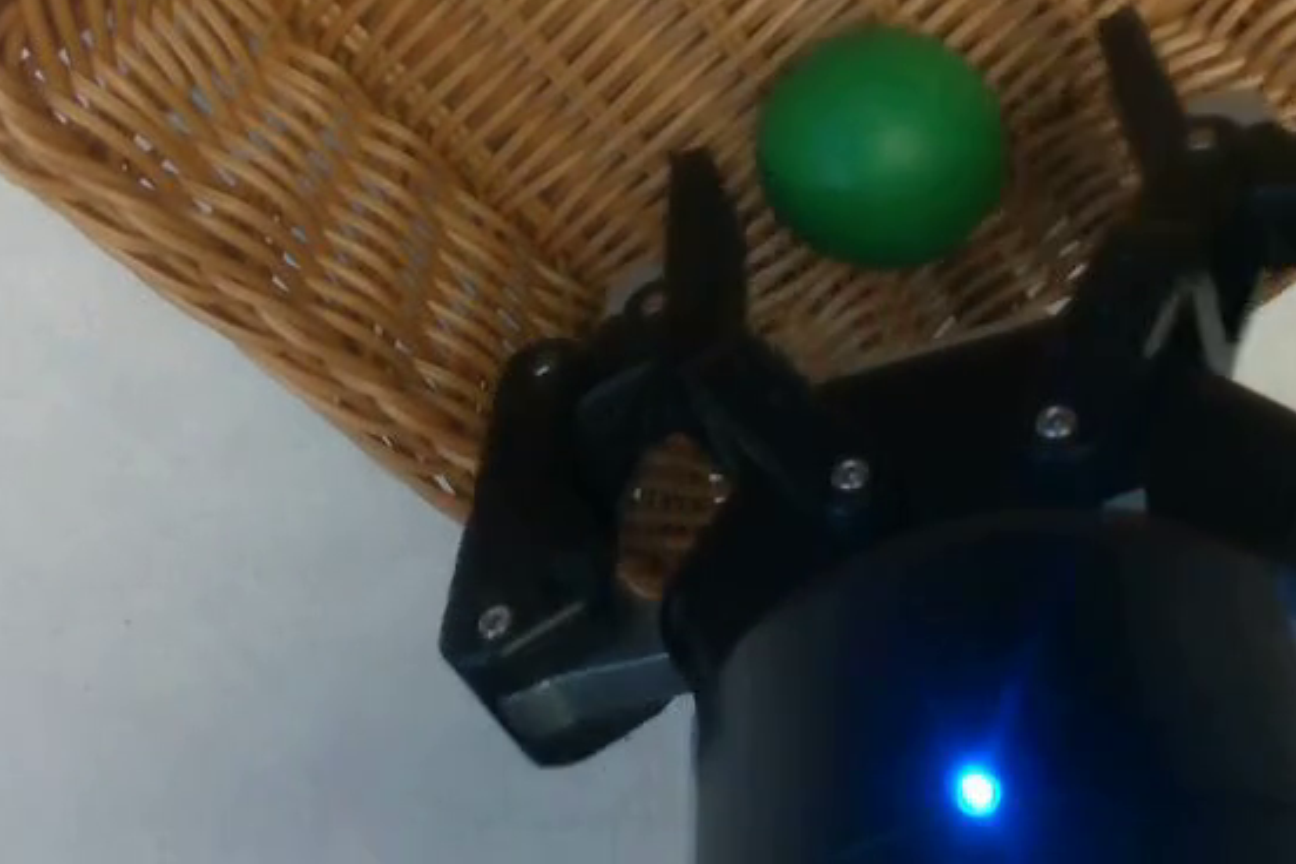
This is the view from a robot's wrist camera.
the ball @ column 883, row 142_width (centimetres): 4.2
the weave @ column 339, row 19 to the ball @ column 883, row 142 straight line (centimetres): 10.6
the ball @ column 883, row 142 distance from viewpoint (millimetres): 233
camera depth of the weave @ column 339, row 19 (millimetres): 265
